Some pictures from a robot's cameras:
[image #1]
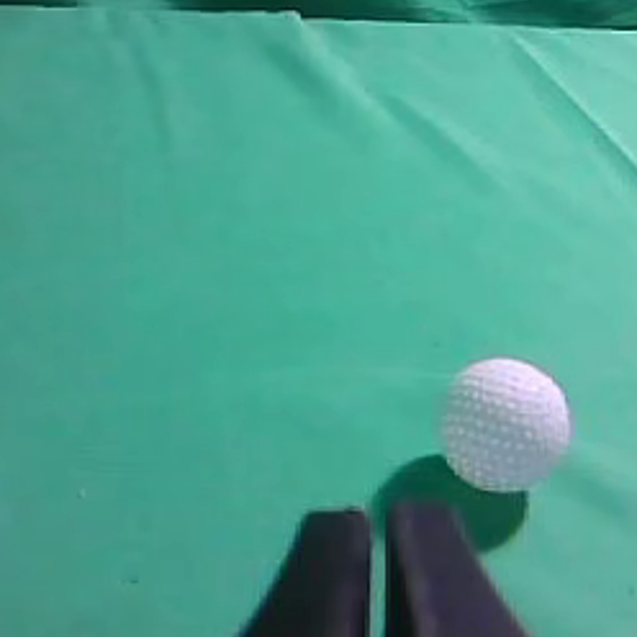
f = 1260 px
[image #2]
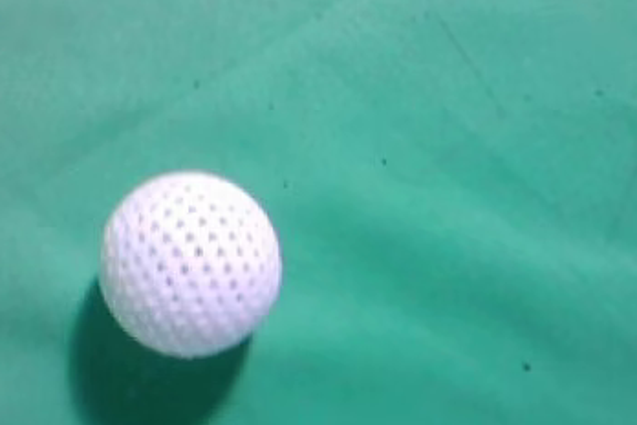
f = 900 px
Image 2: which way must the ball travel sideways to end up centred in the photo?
right
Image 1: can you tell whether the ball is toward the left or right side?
right
